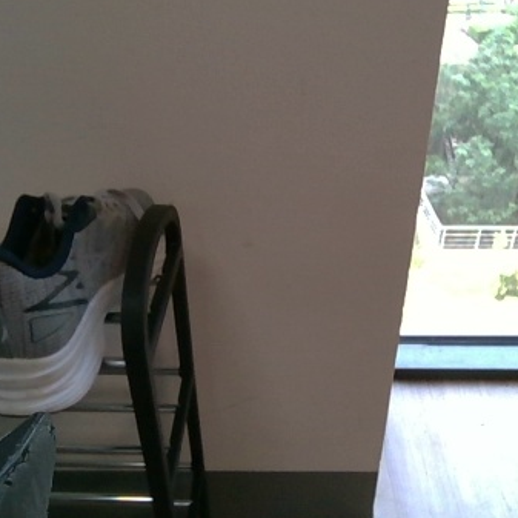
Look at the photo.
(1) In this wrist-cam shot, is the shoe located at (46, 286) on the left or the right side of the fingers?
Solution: left
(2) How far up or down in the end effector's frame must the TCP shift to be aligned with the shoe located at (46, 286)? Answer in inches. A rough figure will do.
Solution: 5 in down
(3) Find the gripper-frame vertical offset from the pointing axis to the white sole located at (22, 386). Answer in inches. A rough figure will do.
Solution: 7 in down
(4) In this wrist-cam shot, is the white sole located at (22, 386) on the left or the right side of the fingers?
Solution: left
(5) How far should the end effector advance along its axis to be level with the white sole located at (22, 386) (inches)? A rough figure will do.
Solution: 10 in
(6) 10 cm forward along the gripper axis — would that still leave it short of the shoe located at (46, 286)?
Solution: yes
